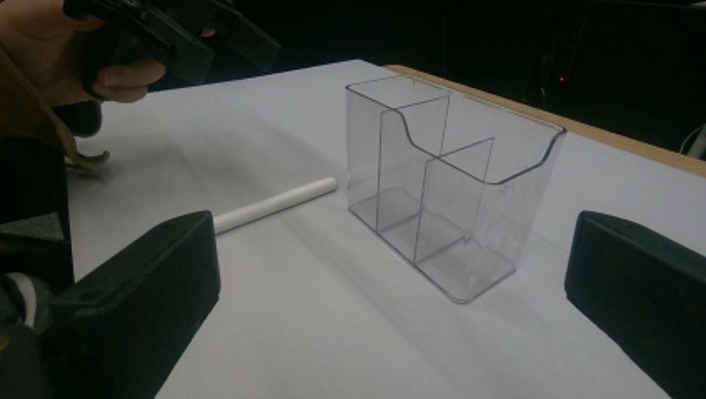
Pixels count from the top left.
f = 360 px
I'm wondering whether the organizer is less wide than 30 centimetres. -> Yes.
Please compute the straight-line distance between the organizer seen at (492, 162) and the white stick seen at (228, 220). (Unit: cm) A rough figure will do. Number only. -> 19
